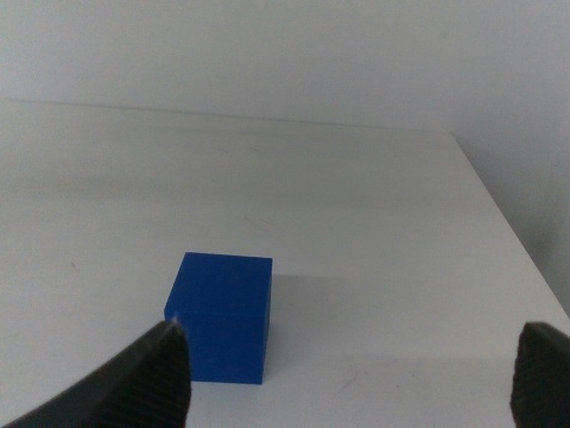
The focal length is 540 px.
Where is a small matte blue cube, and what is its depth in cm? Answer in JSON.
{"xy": [220, 315], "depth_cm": 26.8}
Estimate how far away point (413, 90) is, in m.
0.639
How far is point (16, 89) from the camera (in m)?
0.622
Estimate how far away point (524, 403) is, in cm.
11.3
